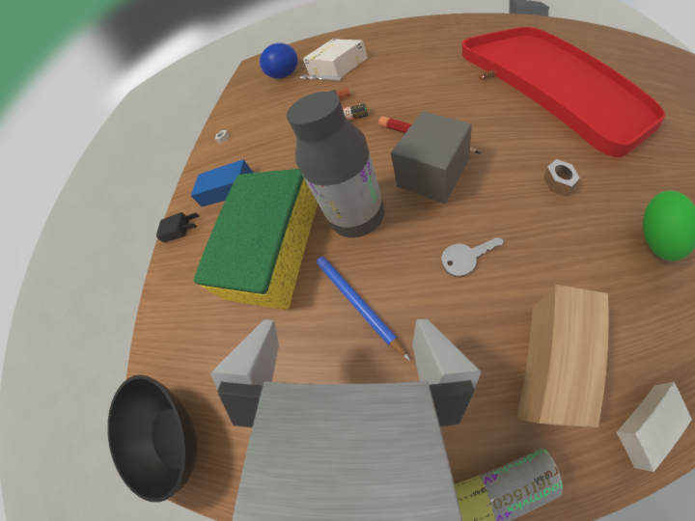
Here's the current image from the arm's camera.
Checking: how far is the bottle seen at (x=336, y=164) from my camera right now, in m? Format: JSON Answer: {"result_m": 0.157}
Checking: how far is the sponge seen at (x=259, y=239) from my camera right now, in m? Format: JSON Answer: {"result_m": 0.194}
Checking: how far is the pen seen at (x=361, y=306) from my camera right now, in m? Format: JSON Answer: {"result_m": 0.189}
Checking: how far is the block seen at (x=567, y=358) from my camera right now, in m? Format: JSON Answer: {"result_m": 0.111}
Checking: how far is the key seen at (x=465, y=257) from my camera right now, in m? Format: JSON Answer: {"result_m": 0.189}
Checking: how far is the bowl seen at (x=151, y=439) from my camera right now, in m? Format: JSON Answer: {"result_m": 0.180}
